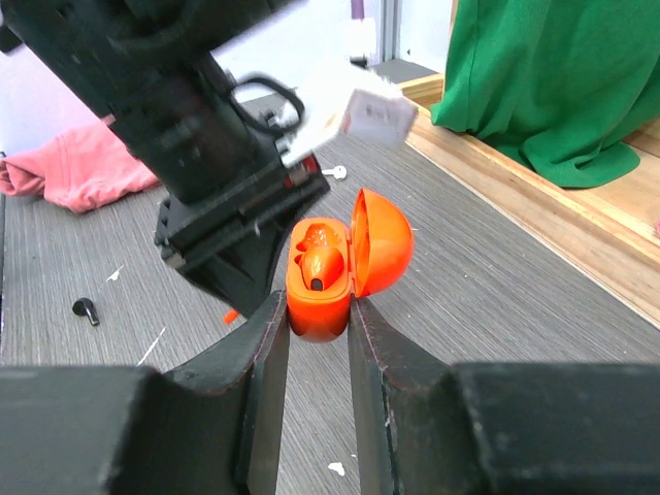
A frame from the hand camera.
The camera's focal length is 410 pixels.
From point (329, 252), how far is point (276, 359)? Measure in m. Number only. 0.04
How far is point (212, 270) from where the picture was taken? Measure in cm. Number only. 25
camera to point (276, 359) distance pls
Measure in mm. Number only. 108
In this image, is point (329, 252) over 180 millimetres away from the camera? No
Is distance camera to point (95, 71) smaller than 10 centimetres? No
